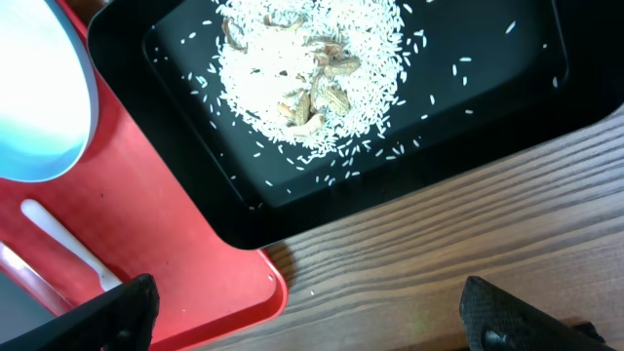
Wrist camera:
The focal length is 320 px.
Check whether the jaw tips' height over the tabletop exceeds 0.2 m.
No.
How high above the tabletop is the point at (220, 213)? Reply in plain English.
It's 0.029 m up.
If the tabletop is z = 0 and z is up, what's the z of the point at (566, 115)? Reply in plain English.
It's 0.020 m up.
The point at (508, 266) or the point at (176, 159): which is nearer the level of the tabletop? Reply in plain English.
The point at (508, 266) is lower.
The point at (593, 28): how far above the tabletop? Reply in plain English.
It's 0.019 m up.
